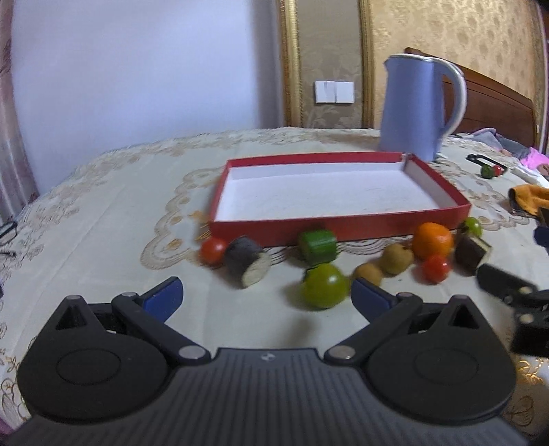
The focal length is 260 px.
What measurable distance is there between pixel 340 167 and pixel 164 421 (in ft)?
1.365

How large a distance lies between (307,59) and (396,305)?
39.14 inches

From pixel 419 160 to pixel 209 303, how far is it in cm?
38.9

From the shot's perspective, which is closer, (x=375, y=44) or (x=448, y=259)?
(x=448, y=259)

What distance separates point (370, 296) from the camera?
0.354 feet

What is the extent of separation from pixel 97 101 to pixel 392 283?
114.2cm

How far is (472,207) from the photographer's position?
0.989 ft

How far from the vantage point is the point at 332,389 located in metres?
0.049

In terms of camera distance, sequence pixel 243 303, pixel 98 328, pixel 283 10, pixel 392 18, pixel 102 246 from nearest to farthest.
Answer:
pixel 98 328 → pixel 243 303 → pixel 102 246 → pixel 283 10 → pixel 392 18

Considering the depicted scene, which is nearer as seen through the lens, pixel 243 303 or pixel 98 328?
pixel 98 328

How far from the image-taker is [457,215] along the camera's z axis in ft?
0.808

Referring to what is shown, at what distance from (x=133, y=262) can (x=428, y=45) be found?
1510mm

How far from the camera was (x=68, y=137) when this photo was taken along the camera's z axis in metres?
0.827

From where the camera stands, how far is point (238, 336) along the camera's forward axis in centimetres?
17.2

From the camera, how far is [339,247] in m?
0.256

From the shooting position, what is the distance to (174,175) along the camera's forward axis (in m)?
0.456

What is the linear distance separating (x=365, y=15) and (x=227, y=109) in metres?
0.728

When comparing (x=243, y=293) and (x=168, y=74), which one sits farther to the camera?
(x=168, y=74)

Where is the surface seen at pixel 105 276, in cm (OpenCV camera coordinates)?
(-17.3, 6.2, 22.8)

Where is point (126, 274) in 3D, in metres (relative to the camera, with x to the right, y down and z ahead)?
(-0.146, 0.058, 0.230)

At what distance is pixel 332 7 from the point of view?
0.739m

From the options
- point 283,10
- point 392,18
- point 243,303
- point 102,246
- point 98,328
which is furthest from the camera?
point 392,18

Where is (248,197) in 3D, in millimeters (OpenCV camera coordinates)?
(-27, -28, 353)
